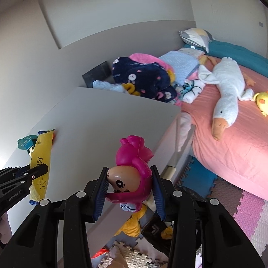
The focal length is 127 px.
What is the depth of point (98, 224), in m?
0.177
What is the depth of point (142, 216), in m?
0.790
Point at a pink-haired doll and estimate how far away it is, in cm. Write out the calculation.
Location: (130, 169)
Edge pixels: (107, 172), (151, 174)
Size in the image = sqrt((151 - 107)^2 + (174 - 172)^2) = 44 px
Actual size ≈ 3.5 cm
Distance = focal length * actual size / size in the image = 127 * 3.5 / 44 = 10.1 cm
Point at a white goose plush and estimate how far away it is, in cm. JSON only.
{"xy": [226, 86], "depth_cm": 55.8}
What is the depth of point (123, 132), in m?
0.280
